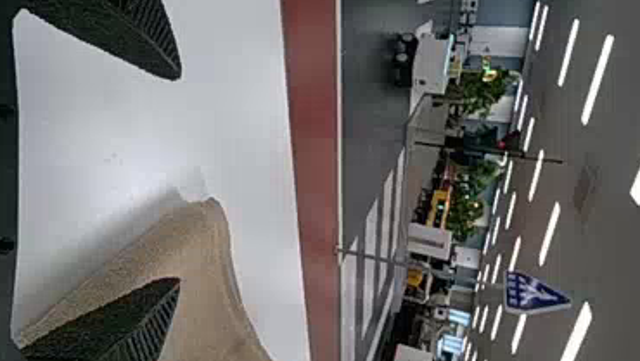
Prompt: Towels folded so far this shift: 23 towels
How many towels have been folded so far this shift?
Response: 23 towels

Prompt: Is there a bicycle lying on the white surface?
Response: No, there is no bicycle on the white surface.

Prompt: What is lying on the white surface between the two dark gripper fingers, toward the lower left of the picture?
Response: It is a piece of brown cloth that looks like a towel.

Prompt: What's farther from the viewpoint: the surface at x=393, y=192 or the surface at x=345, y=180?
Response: the surface at x=393, y=192

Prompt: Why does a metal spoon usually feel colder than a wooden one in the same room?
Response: Metal conducts heat away from your hand faster than wood does.

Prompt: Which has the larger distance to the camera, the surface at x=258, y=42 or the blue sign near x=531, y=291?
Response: the blue sign near x=531, y=291

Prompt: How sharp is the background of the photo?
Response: Somewhat blurry and low in detail.

